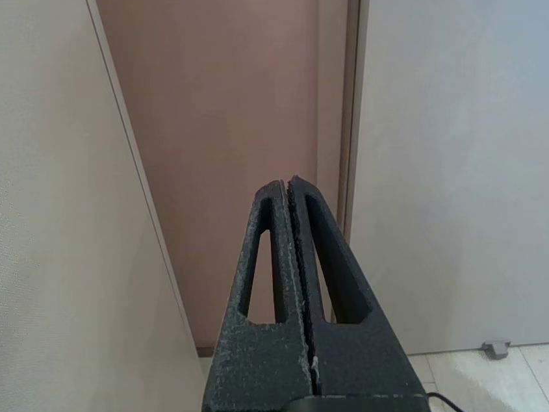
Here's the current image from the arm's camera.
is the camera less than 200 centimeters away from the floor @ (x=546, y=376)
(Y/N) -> Y
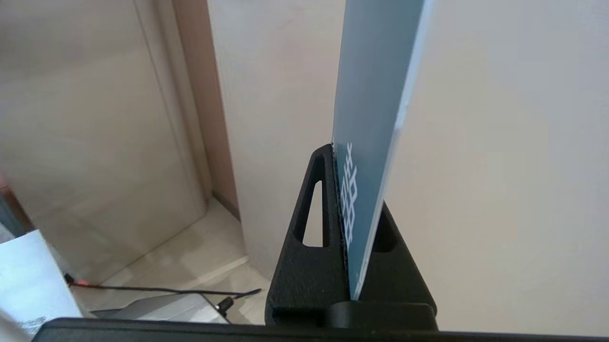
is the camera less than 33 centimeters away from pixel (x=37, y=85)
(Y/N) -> N
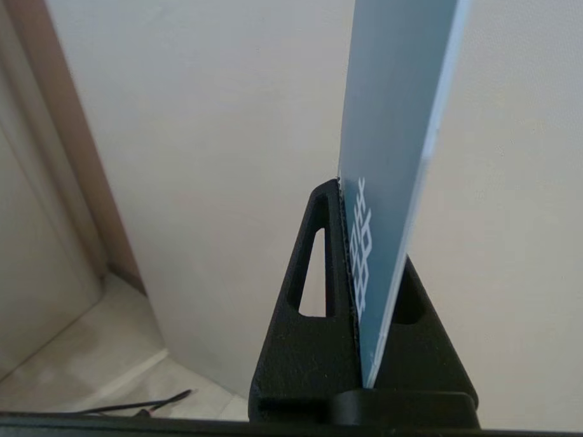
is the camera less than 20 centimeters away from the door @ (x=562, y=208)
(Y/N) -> N
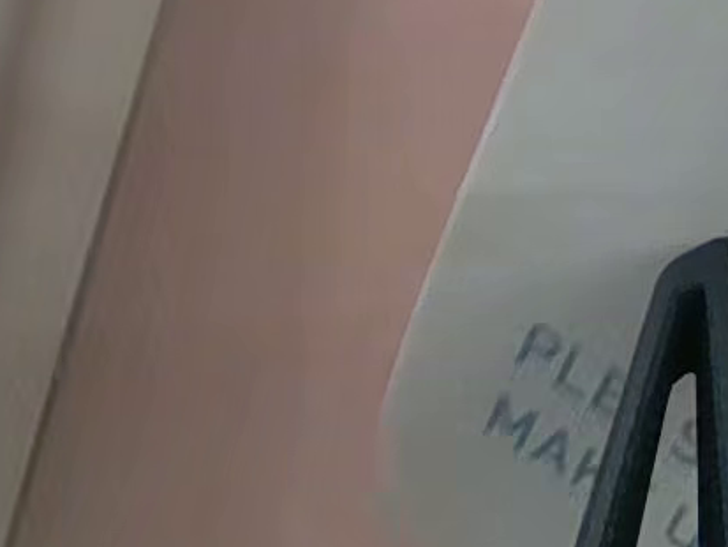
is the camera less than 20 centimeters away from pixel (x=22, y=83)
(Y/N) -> N
